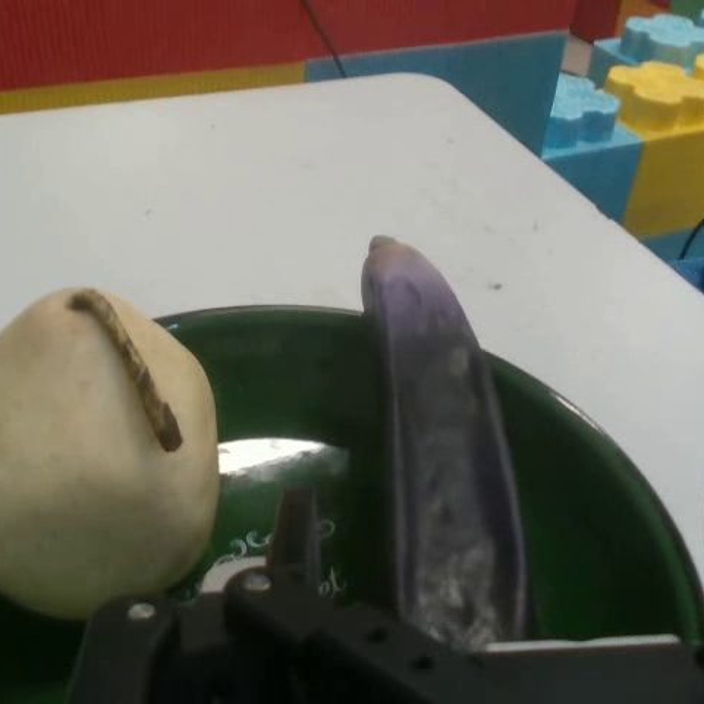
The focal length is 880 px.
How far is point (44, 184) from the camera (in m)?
0.440
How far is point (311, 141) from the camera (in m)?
0.495
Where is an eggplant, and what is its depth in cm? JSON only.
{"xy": [459, 575], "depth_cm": 21.5}
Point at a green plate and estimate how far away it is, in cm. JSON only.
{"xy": [294, 373], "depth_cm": 31.2}
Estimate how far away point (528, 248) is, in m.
0.422
